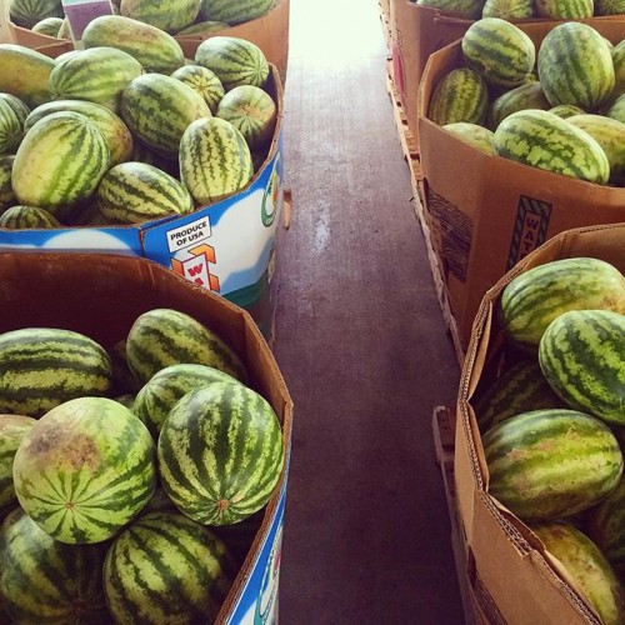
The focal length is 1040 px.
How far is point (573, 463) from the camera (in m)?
1.90
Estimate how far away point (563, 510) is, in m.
1.93
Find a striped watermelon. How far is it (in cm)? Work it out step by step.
Position in the image: (85, 470)
Edges: (41, 528), (129, 410)
Apparent span = √((129 - 41)² + (528 - 410)²) = 147 px
Actual span ≈ 25.0 cm
Distance from the camera = focal length × actual span / apparent span = 1040 × 25.0 / 147 = 176.9 cm
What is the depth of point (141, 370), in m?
2.15
